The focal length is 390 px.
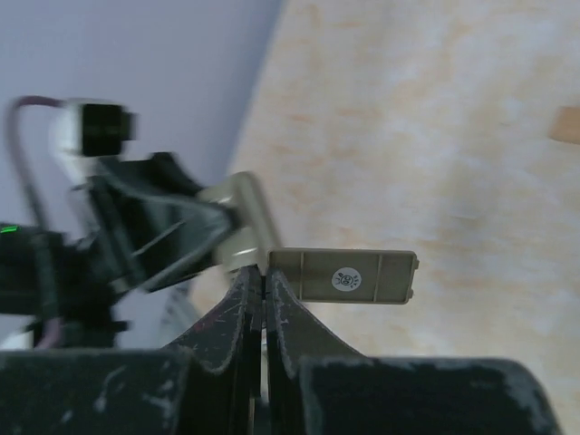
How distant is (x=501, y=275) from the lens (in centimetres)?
34.0

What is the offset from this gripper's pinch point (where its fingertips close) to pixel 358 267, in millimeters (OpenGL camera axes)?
(36, 2, -2)

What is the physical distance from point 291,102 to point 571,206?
16.34 inches

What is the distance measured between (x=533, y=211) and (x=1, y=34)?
682mm

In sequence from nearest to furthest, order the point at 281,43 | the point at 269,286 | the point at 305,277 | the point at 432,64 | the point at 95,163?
the point at 269,286 < the point at 305,277 < the point at 95,163 < the point at 432,64 < the point at 281,43

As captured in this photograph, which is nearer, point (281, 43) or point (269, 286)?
point (269, 286)

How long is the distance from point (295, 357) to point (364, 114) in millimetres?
464

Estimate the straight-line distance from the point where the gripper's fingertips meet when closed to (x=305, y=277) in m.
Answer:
0.016

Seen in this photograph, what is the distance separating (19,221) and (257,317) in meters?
0.657

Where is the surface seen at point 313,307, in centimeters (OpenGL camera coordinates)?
(2.9, -11.4, -49.9)

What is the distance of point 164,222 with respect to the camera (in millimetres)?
251

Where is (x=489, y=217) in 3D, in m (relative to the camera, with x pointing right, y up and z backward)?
(0.179, 0.000, -0.358)

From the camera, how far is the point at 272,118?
25.74 inches

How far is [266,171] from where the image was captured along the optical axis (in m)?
0.635

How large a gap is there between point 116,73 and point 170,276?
1.665 feet

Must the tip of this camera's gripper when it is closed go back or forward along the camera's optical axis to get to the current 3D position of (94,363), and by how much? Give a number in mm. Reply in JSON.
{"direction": "back", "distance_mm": 116}

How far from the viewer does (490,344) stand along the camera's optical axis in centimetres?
33.6

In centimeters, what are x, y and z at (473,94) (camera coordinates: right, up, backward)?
(18.1, 12.1, -39.3)

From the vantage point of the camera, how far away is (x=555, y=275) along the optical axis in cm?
31.1

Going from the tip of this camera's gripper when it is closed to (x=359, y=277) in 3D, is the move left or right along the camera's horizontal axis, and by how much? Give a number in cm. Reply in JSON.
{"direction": "right", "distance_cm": 3.6}

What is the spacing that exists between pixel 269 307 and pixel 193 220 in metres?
0.147

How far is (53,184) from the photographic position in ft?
2.017

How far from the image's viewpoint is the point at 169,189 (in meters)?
0.290

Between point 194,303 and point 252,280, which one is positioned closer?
point 252,280

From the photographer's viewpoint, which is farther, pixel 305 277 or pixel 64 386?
pixel 305 277

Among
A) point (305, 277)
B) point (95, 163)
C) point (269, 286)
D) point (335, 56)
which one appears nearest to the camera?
point (269, 286)

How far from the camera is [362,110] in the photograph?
0.502m
